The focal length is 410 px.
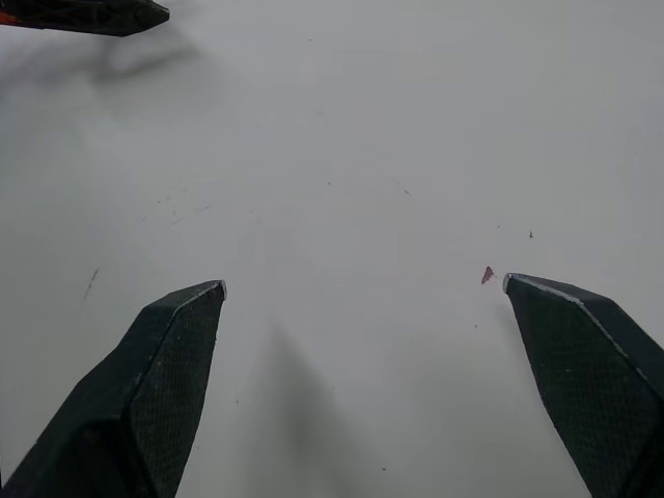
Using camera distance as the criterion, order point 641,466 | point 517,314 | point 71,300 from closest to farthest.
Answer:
point 641,466 → point 517,314 → point 71,300

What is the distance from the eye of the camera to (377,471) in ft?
0.355

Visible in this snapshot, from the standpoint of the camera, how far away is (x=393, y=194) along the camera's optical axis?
163 millimetres

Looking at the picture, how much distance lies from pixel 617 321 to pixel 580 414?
18mm

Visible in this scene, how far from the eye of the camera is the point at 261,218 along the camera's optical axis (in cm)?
16.6

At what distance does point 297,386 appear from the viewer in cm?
12.4

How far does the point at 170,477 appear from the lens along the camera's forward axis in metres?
0.068

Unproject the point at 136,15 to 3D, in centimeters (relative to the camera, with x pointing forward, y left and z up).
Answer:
(24.4, 11.9, 14.2)

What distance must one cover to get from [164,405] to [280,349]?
6.6cm

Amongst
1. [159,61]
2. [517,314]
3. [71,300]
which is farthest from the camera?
[159,61]

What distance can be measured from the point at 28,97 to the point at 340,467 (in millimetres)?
278

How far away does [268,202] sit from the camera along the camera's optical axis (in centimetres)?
17.0

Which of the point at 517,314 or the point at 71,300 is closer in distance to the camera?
the point at 517,314

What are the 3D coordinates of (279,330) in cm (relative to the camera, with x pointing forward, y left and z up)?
(13.5, 1.8, -2.6)

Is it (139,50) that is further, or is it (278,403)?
(139,50)

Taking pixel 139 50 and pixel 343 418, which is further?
pixel 139 50

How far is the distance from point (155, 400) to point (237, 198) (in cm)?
12.0

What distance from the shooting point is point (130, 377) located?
6.0cm

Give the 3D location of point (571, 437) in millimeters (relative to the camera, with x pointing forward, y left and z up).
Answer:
(75, -44, -35)

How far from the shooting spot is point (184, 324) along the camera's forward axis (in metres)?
0.076

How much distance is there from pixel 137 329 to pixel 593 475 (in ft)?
0.269

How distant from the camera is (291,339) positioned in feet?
0.434
